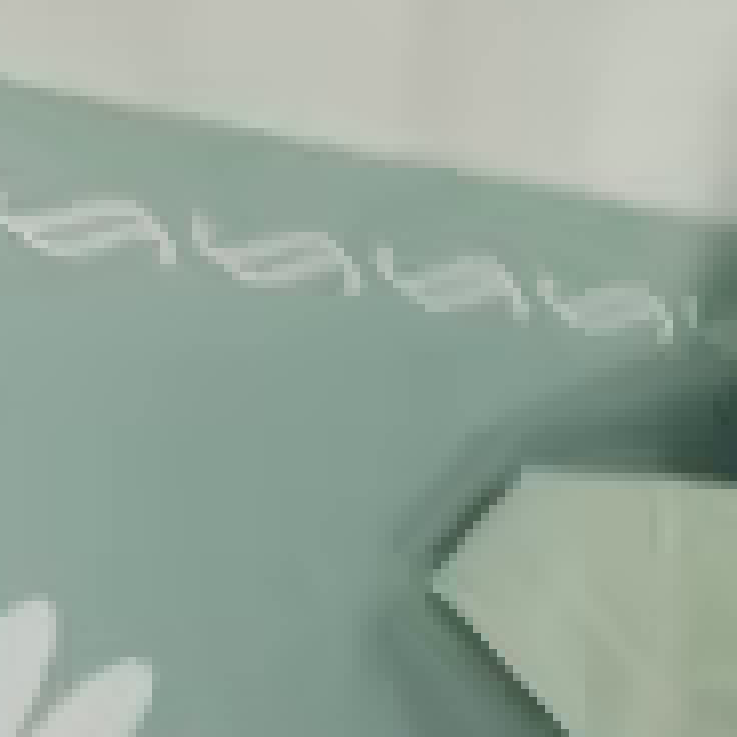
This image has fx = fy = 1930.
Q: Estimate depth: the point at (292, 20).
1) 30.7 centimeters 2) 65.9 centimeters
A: 1) 30.7 centimeters
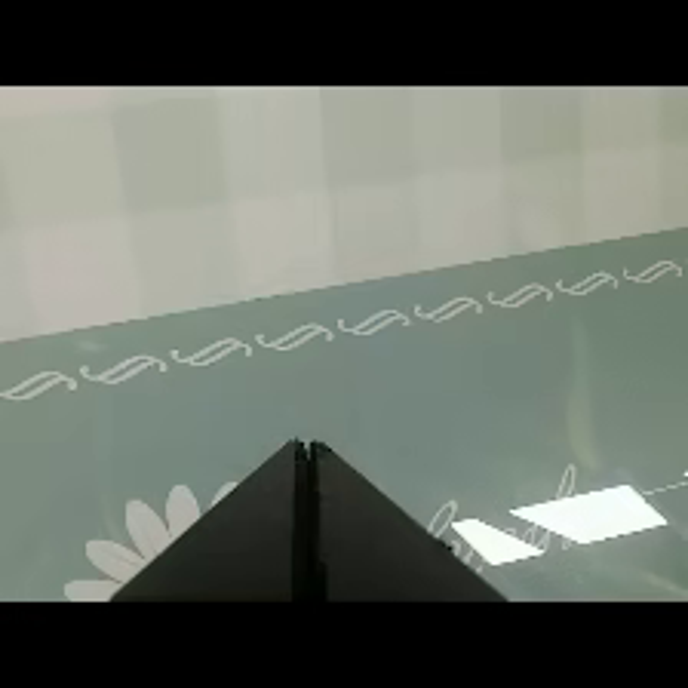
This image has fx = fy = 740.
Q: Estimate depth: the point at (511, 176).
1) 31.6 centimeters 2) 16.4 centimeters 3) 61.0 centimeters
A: 1) 31.6 centimeters
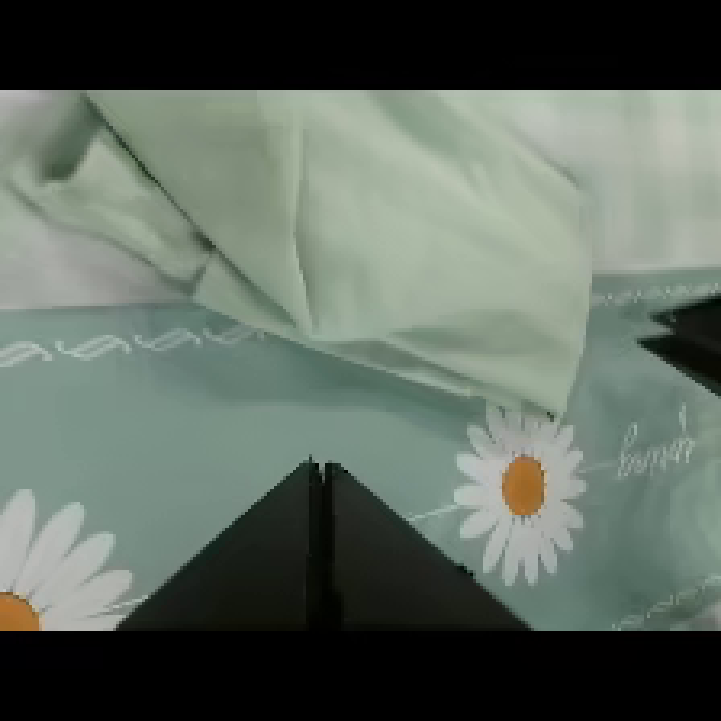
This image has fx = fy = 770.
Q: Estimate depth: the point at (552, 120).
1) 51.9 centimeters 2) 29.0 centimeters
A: 1) 51.9 centimeters
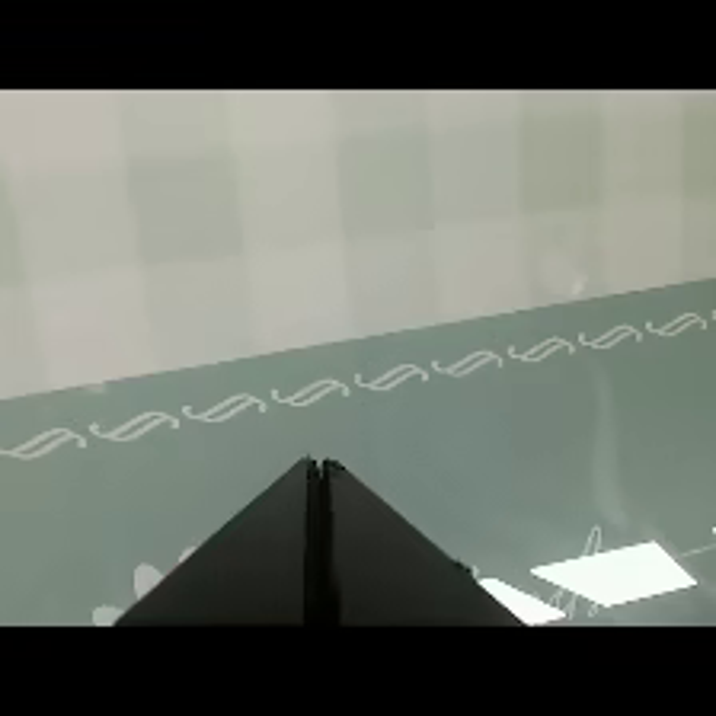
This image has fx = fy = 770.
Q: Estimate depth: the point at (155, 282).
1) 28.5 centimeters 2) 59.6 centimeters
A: 1) 28.5 centimeters
